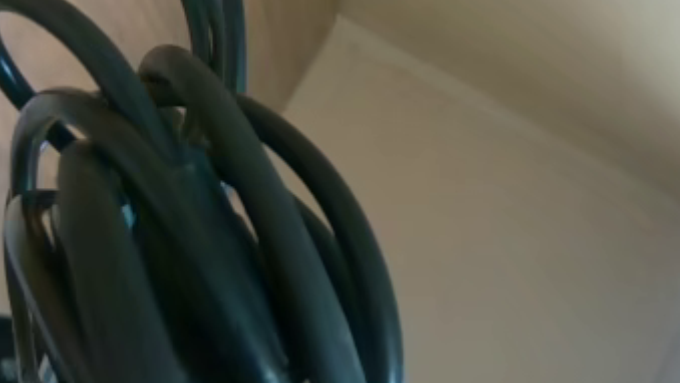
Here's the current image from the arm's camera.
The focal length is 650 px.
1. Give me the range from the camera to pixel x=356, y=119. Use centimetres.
95 centimetres
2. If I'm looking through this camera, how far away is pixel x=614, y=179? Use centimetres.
92 centimetres
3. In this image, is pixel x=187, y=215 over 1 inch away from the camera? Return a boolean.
true
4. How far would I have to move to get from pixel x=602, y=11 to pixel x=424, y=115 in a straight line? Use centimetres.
35 centimetres
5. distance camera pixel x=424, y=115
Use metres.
0.95 metres
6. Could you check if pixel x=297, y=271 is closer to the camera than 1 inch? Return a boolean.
false
